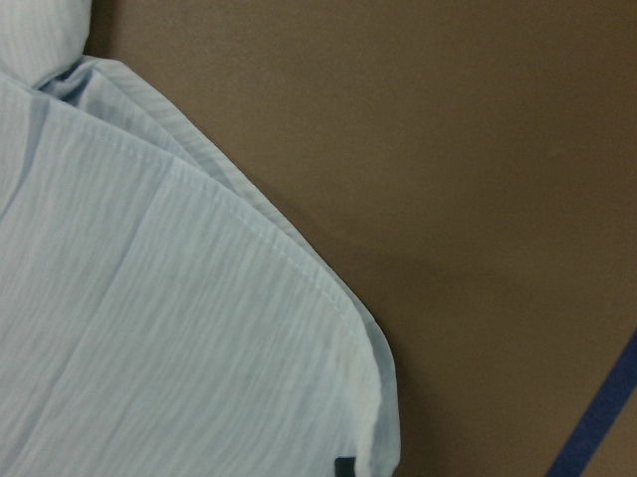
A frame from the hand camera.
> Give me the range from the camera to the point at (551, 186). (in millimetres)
approx. 167mm
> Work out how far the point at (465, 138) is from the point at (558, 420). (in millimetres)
approx. 108mm
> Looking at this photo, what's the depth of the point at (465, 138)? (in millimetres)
approx. 172mm
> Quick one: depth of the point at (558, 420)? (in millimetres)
approx. 165mm
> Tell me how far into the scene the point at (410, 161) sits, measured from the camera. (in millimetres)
approx. 175mm
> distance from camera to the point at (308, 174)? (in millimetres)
approx. 181mm
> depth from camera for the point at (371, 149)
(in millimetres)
approx. 177mm
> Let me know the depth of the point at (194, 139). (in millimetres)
approx. 188mm
